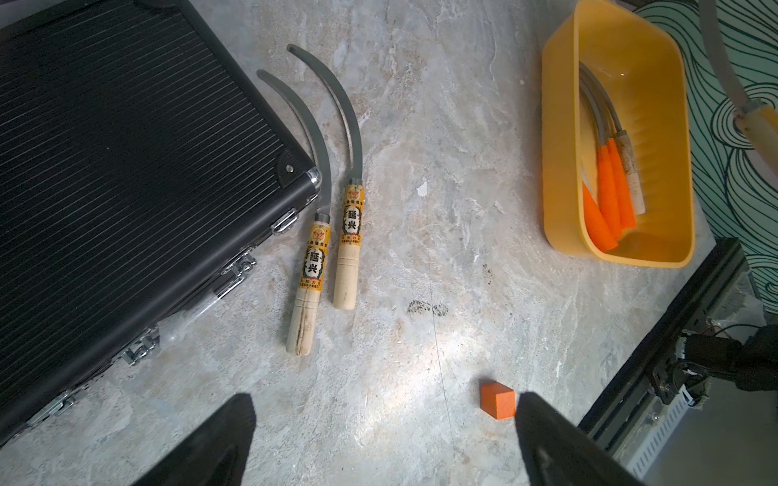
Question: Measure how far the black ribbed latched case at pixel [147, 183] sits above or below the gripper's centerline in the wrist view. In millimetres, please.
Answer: Up by 37 millimeters

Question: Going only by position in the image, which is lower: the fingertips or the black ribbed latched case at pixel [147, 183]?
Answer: The fingertips

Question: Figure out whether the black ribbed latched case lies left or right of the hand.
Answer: Left

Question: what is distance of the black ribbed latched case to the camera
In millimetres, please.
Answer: 204 millimeters

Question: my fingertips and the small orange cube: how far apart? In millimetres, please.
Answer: 301 millimeters

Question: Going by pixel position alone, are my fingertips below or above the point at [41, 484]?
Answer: Above

